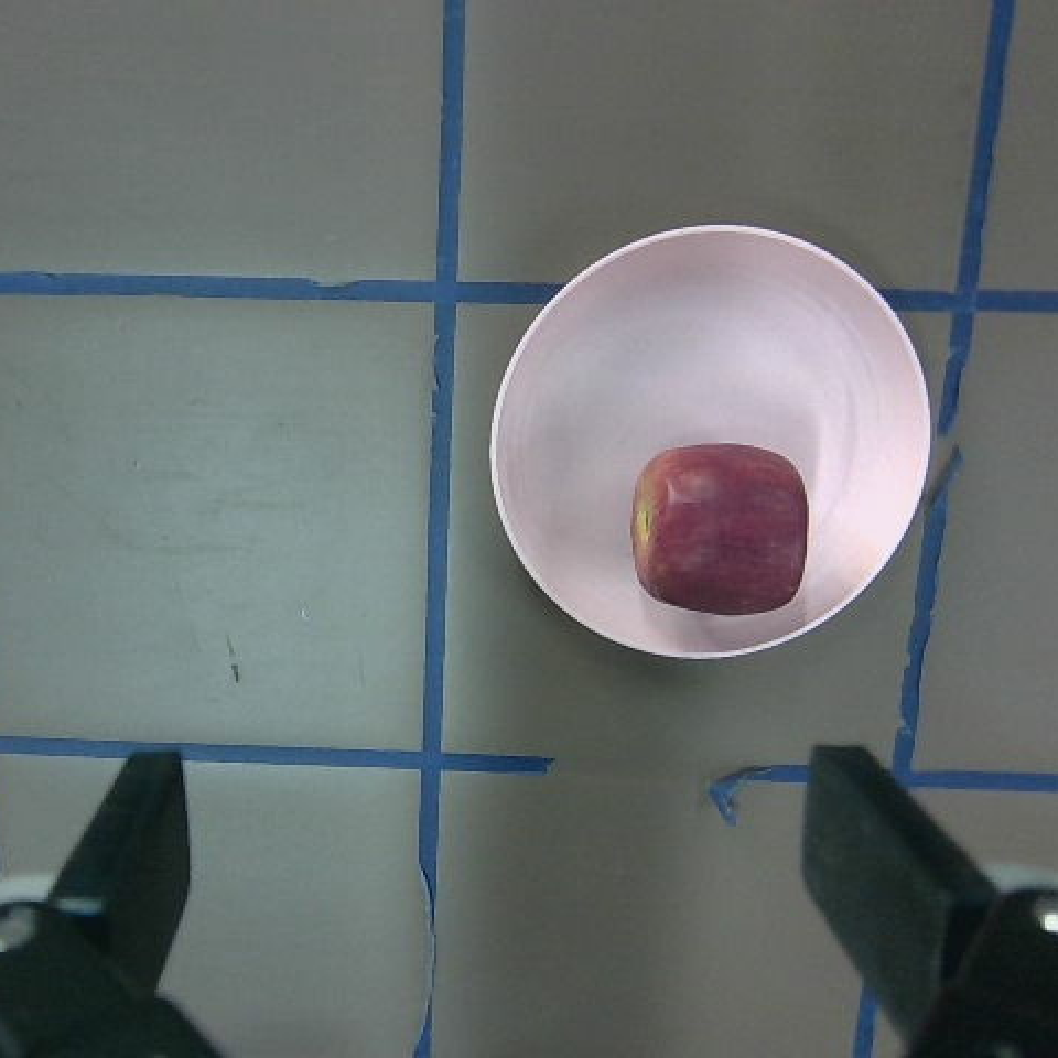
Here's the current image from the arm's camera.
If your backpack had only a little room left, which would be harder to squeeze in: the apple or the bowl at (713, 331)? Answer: the bowl
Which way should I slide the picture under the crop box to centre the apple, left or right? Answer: left
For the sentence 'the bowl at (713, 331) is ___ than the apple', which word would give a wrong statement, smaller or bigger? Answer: smaller
